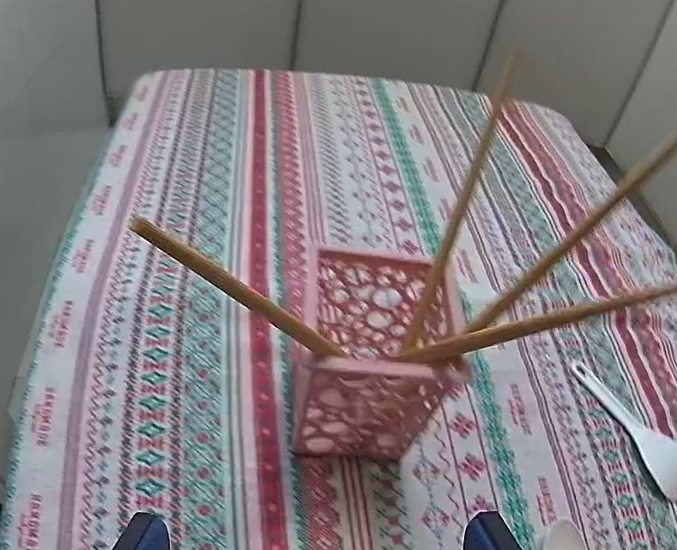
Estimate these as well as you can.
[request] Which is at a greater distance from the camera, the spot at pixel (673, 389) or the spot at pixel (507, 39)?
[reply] the spot at pixel (507, 39)
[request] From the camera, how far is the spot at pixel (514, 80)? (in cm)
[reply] 111.9 cm
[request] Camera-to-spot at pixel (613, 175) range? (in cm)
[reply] 123.1 cm
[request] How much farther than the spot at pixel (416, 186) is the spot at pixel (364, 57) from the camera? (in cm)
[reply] 55.0 cm
